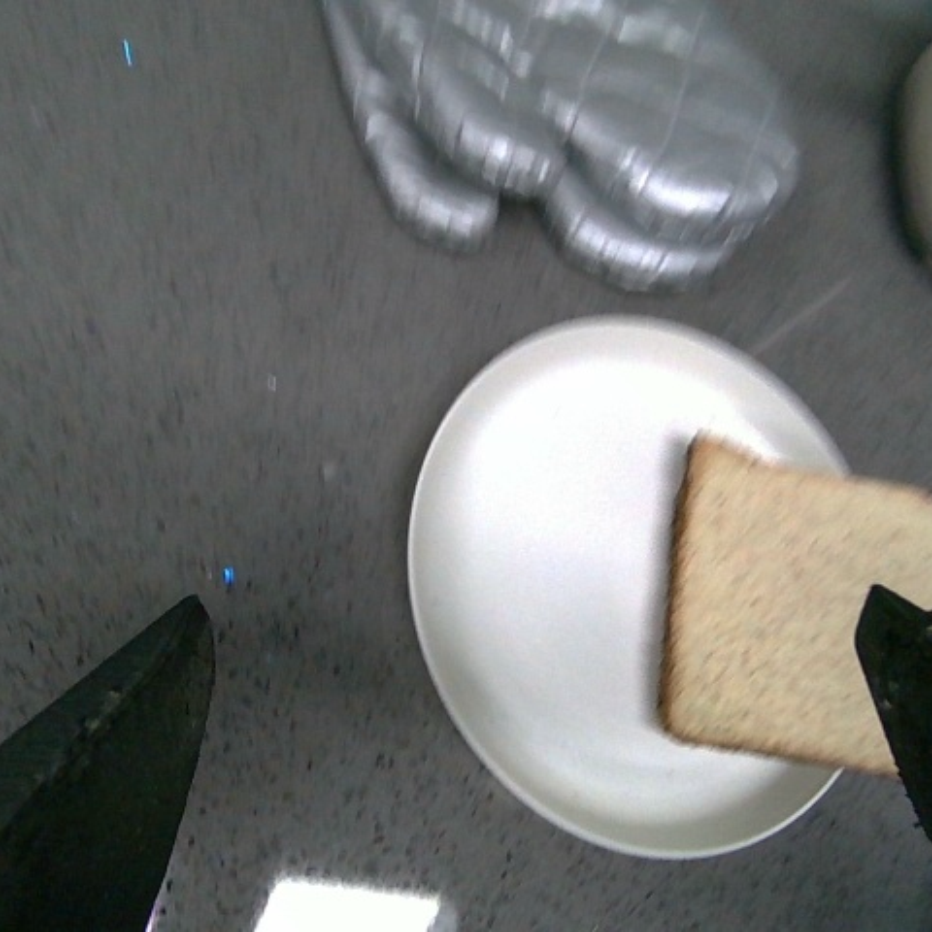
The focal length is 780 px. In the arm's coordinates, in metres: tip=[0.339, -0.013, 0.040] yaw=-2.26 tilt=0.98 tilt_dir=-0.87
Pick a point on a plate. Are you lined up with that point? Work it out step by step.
Plate: pixel (542, 509)
Where the gripper would land if lowered vertically: (336, 740)
Offset right in the picture: about 0.067 m
Offset up in the picture: about 0.084 m
Picture right, in the arm's axes = (cos(yaw), sin(yaw)) = (cos(-2.26), sin(-2.26)) = (-0.636, -0.772)
Picture up, in the arm's axes = (-sin(yaw), cos(yaw)) = (0.772, -0.636)
Move = offset right * picture right + offset up * picture up = 0.067 * (-0.636, -0.772) + 0.084 * (0.772, -0.636) = (0.022, -0.105) m
Target = tip + move = (0.339, -0.013) + (0.022, -0.105) = (0.361, -0.118) m
Length of the move = sqrt(0.022^2 + (-0.105)^2) = 0.107 m
Lined up (within 0.02 m)? 0.107 >= 0.02, so no
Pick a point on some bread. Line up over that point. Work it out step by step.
Bread: pixel (779, 548)
Where the gripper would land if lowered vertically: (336, 740)
Offset right in the picture: about 0.155 m
Offset up in the picture: about 0.073 m
Picture right, in the arm's axes = (cos(yaw), sin(yaw)) = (cos(-2.26), sin(-2.26)) = (-0.636, -0.772)
Picture up, in the arm's axes = (-sin(yaw), cos(yaw)) = (0.772, -0.636)
Move = offset right * picture right + offset up * picture up = 0.155 * (-0.636, -0.772) + 0.073 * (0.772, -0.636) = (-0.042, -0.166) m
Target = tip + move = (0.339, -0.013) + (-0.042, -0.166) = (0.297, -0.179) m
Length of the move = sqrt((-0.042)^2 + (-0.166)^2) = 0.171 m
Already lined up (within 0.02 m)? 0.171 >= 0.02, so no
